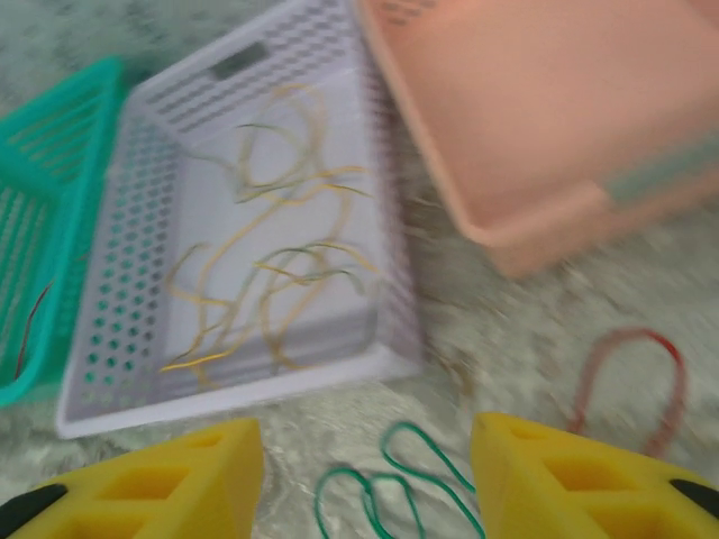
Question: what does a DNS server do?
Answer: It translates domain names into IP addresses.

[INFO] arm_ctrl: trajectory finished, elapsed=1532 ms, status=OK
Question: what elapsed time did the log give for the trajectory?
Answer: 1532 ms

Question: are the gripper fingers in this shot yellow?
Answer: Yes, both gripper fingers are yellow.

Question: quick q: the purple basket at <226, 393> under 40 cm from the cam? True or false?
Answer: True.

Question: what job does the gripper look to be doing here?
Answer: Sorting coloured strings into baskets

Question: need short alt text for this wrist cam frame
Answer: A yellow gripper above a mottled grey surface with plastic baskets and loose coloured strings.

